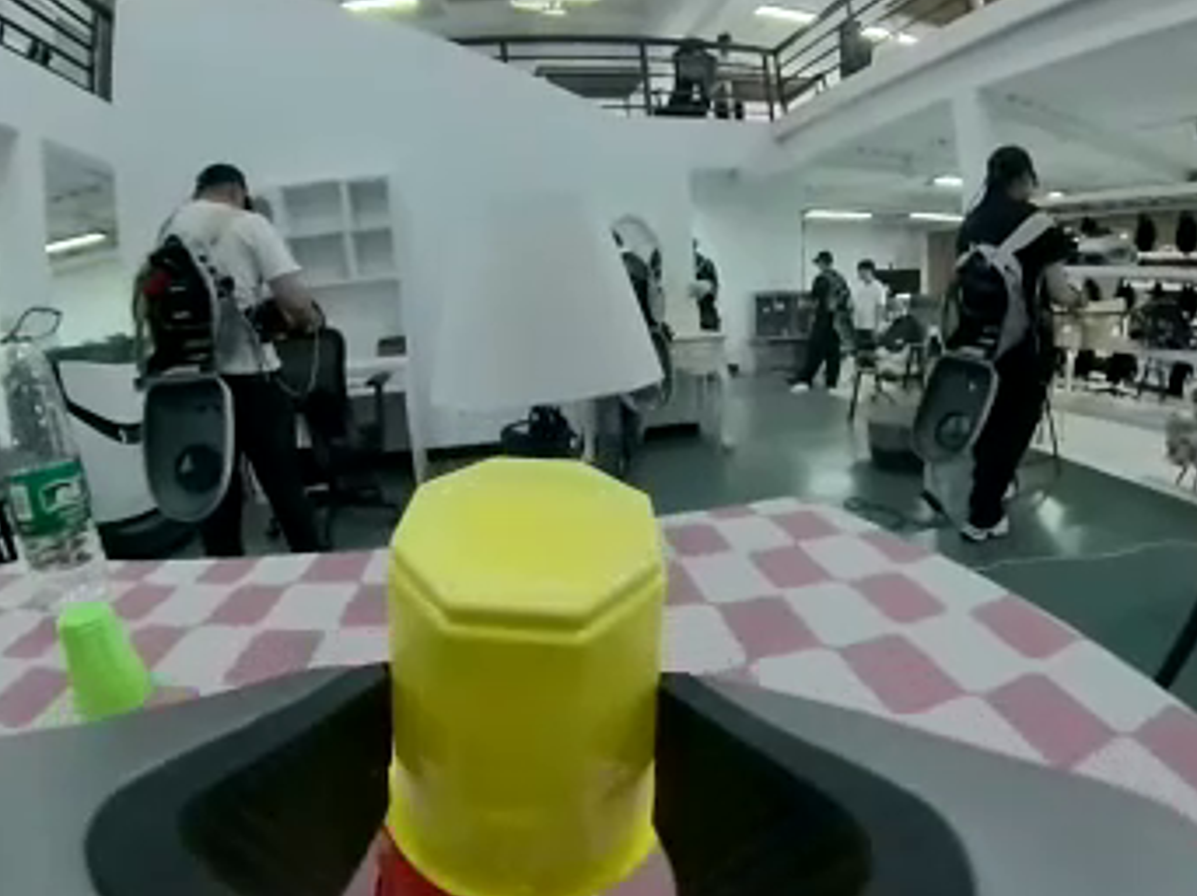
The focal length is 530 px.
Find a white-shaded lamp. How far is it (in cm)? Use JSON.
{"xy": [540, 320], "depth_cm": 38.9}
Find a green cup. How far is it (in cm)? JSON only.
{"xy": [96, 642], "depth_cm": 30.5}
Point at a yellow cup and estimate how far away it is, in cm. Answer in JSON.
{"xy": [523, 568], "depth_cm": 7.6}
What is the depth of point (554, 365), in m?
0.384
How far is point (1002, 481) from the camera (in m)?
1.645
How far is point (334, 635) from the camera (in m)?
0.427
